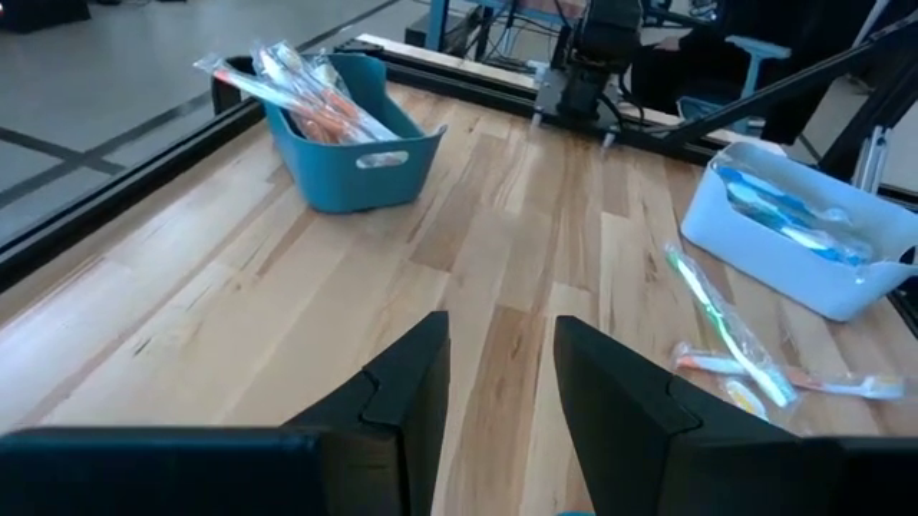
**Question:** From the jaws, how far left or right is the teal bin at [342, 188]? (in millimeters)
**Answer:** 118 mm left.

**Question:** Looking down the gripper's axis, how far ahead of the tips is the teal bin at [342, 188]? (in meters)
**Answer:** About 0.316 m.

